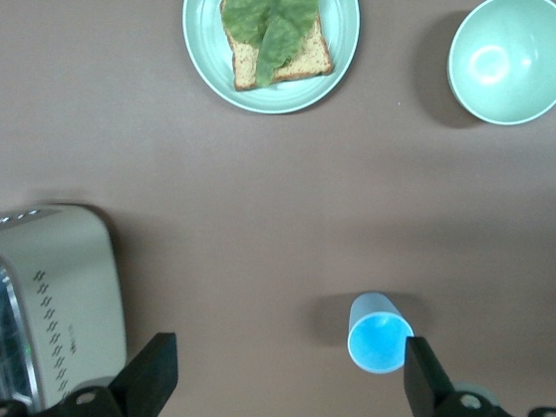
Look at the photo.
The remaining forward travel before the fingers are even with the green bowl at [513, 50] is 30.0 cm.
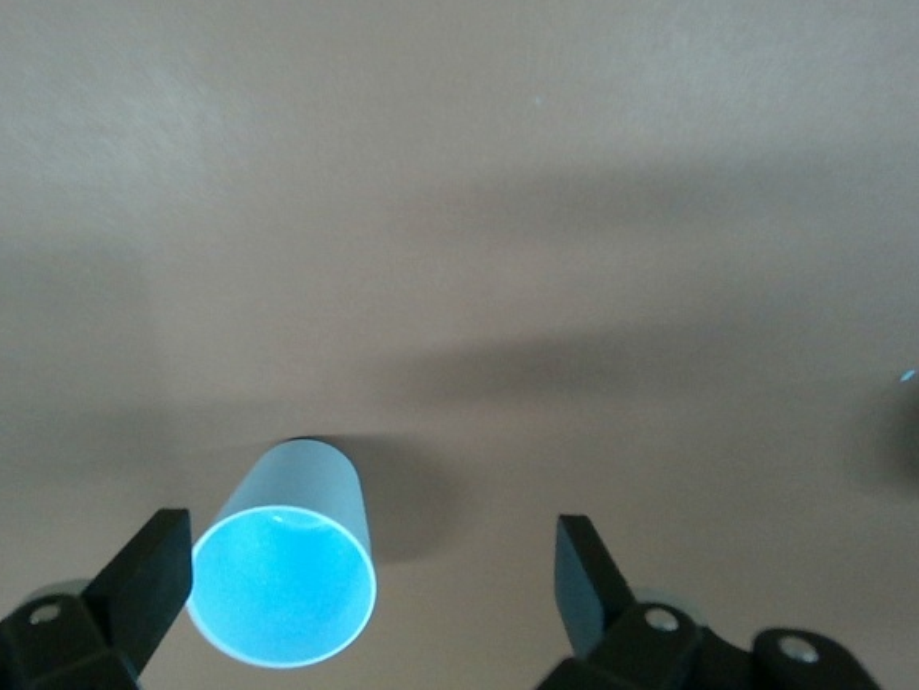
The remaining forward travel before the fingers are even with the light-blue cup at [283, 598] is 11.0 cm.
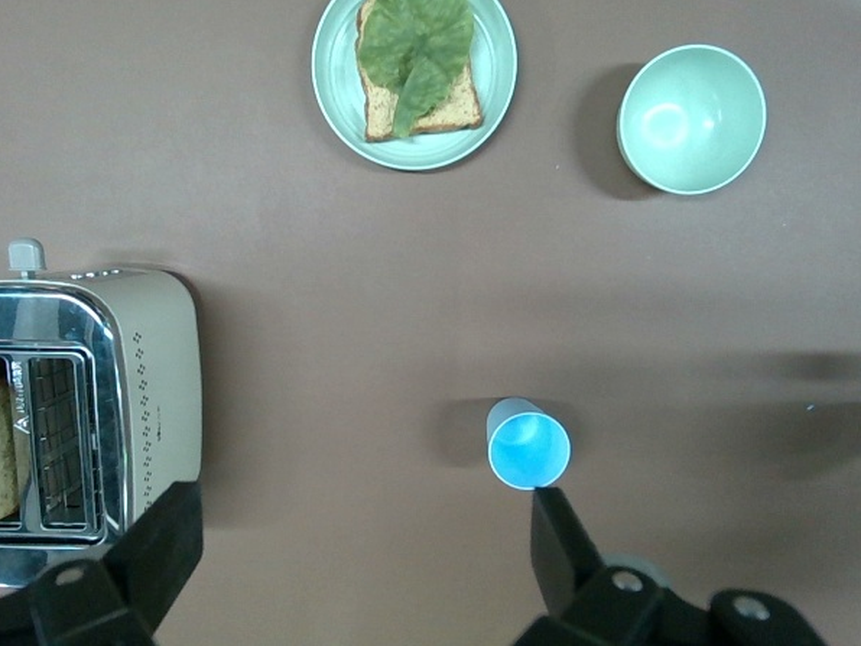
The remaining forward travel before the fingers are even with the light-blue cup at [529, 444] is 40.6 cm.
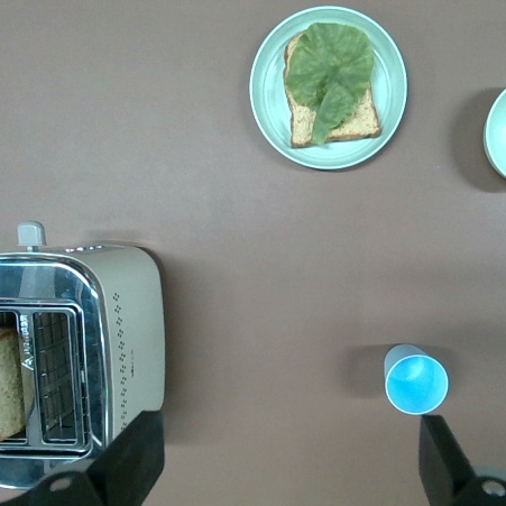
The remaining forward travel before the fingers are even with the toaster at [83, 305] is 26.6 cm.
